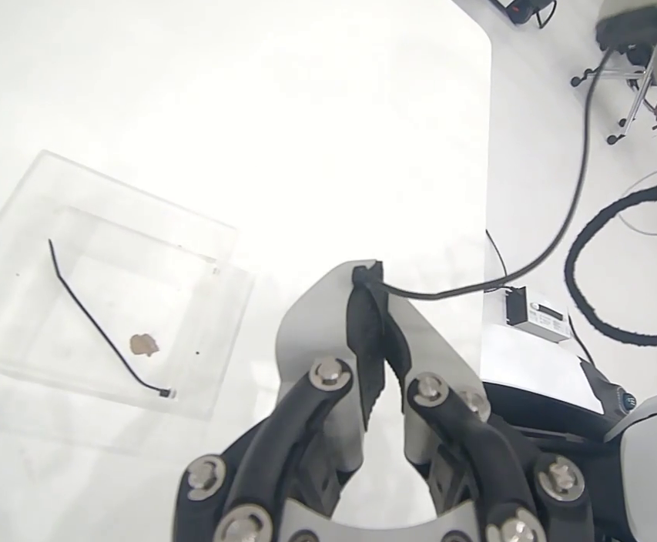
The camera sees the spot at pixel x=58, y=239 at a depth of 20.7 cm.
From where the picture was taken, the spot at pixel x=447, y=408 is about 8.0 cm away.
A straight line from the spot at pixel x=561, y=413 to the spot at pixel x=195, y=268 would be 73.4 cm long.
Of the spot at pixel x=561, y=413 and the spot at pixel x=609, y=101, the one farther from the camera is the spot at pixel x=609, y=101.
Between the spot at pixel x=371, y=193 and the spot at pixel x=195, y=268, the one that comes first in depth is the spot at pixel x=195, y=268.
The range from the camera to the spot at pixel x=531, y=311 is 113.4 cm.
